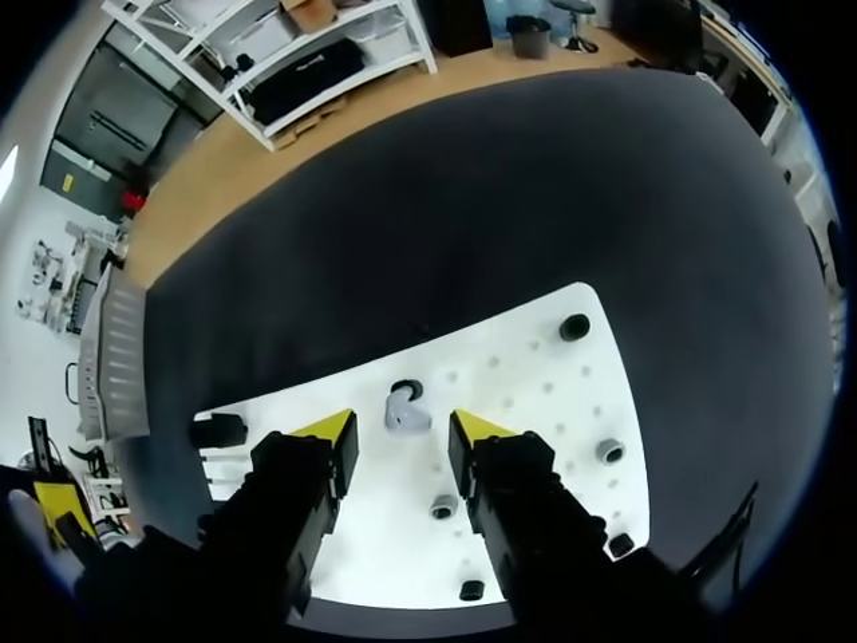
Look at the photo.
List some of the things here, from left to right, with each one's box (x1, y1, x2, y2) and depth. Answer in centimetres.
- white perforated board: [202, 284, 649, 608], 11.4 cm
- white metal shelf: [264, 52, 423, 137], 120.7 cm
- black cylindrical cap: [560, 313, 591, 342], 10.7 cm
- gray cylindrical fitting: [596, 438, 625, 465], 9.1 cm

